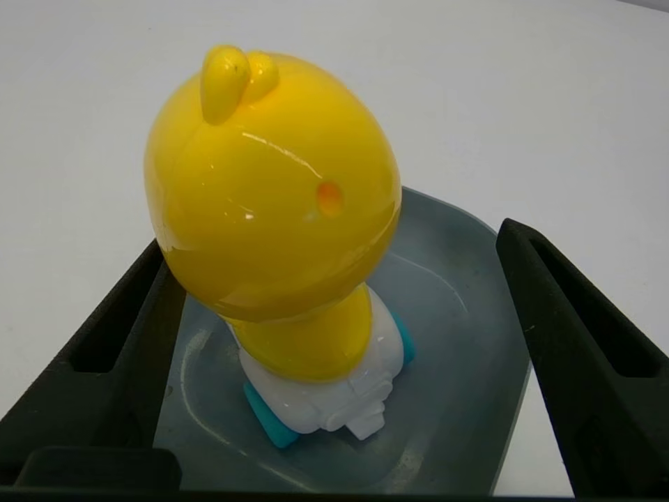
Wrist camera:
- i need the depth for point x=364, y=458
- Roughly 6.1 inches.
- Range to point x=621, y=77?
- I'd estimate 9.8 inches.
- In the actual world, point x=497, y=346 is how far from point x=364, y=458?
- Roughly 2.5 inches.
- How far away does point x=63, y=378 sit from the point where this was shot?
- Roughly 2.7 inches from the viewpoint.
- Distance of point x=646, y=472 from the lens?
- 2.5 inches.
